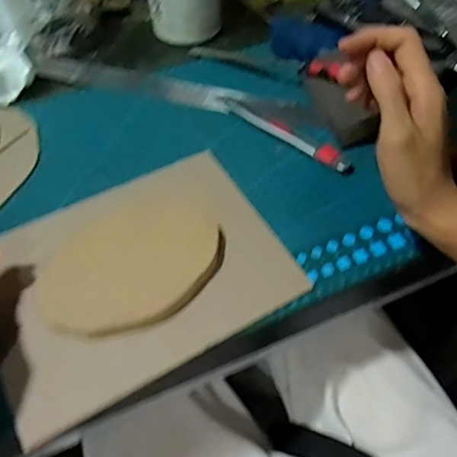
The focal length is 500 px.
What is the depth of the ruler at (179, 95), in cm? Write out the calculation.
Edge pixels: (36, 64), (322, 119)
True size across the line of sight: about 28.3 cm
Size in pixels = sqrt((322 - 36)^2 + (119 - 64)^2) = 291 px
Depth = focal length * true size / size in pixels = 500 * 28.3 / 291 = 48.6 cm
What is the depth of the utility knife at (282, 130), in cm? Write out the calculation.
Edge pixels: (224, 98), (351, 169)
True size across the line of sight: about 13.1 cm
Size in pixels = sqrt((351 - 224)^2 + (169 - 98)^2) = 145 px
Depth = focal length * true size / size in pixels = 500 * 13.1 / 145 = 45.2 cm
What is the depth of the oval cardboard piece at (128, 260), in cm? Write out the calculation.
Edge pixels: (41, 314), (220, 225)
True size across the line of sight: about 14.5 cm
Size in pixels = sqrt((220 - 41)^2 + (314 - 225)^2) = 200 px
Depth = focal length * true size / size in pixels = 500 * 14.5 / 200 = 36.2 cm
